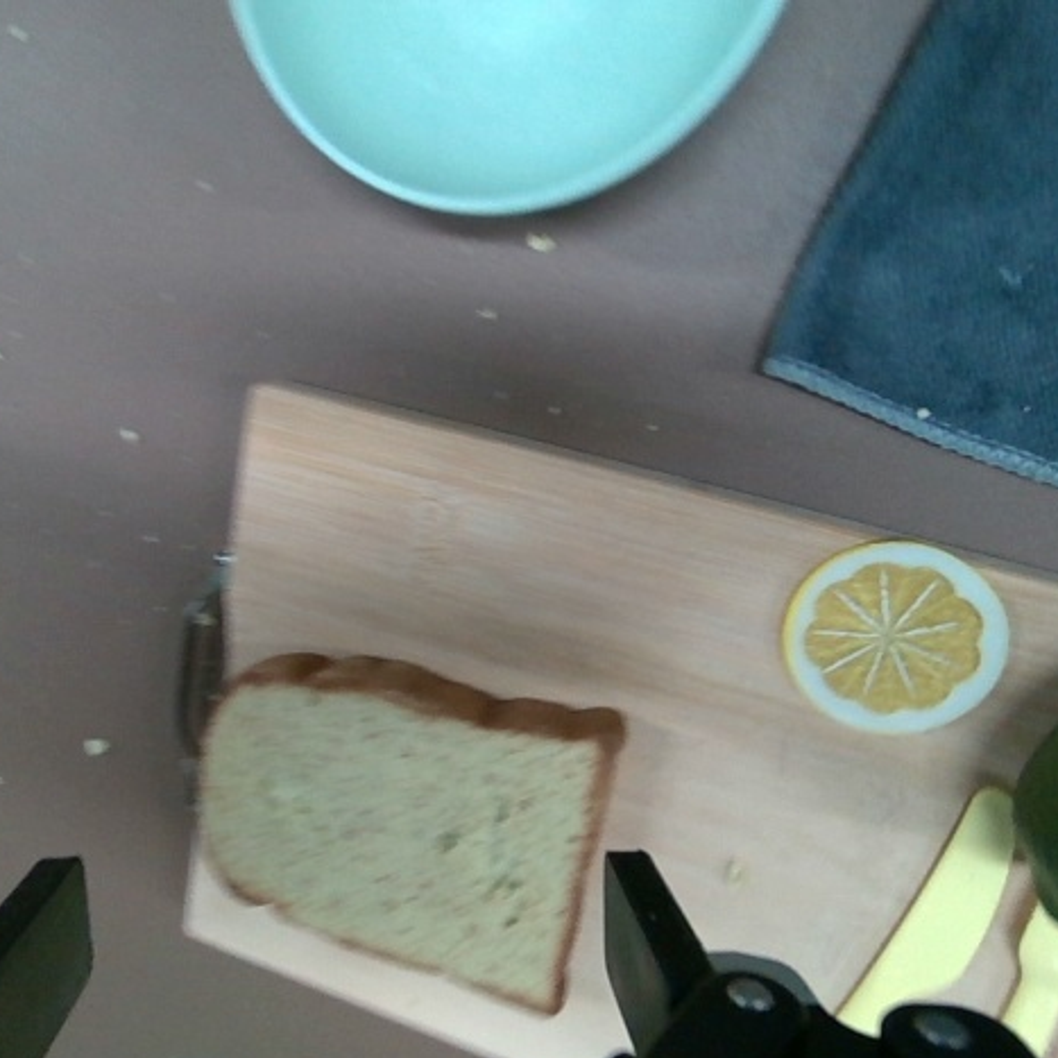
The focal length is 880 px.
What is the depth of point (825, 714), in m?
0.262
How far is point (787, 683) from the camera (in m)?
0.262
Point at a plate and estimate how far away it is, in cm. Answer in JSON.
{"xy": [474, 107], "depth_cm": 23.5}
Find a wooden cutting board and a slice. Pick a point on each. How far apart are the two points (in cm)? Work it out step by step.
Wooden cutting board: at (508, 565), depth ~ 27.7 cm
Slice: at (413, 814), depth ~ 29.3 cm
Gap across the image ~ 8.9 cm
Depth gap = 29.3 - 27.7 = 1.6 cm
Total distance = sqrt(gap across the image**2 + depth gap**2) = sqrt(8.9**2 + 1.6**2) = 9.0 cm
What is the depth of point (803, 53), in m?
0.224
